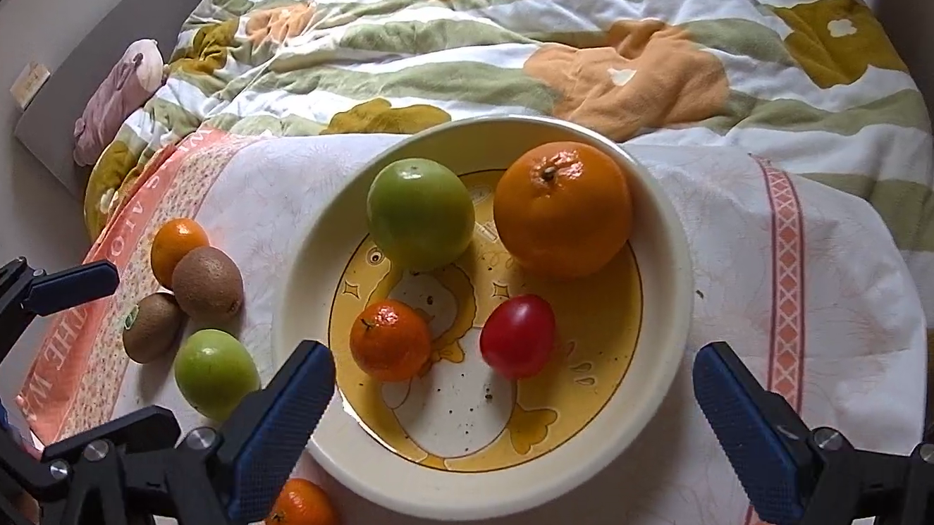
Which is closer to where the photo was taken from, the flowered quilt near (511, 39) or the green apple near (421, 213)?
The green apple.
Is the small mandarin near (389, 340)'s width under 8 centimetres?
Yes.
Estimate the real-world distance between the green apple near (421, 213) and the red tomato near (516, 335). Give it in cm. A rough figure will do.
7 centimetres.
